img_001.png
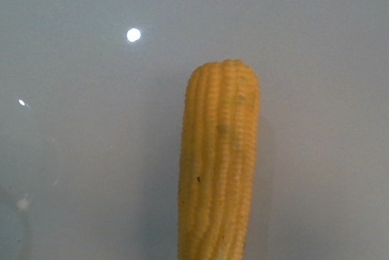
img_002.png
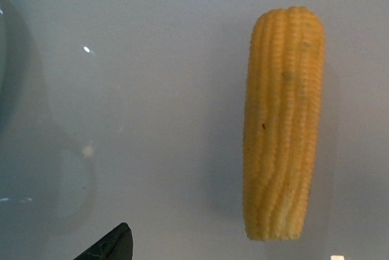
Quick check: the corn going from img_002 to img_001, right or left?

left

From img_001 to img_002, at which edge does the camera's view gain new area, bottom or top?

bottom

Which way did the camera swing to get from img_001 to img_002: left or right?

left

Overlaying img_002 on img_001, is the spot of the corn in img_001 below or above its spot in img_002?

below

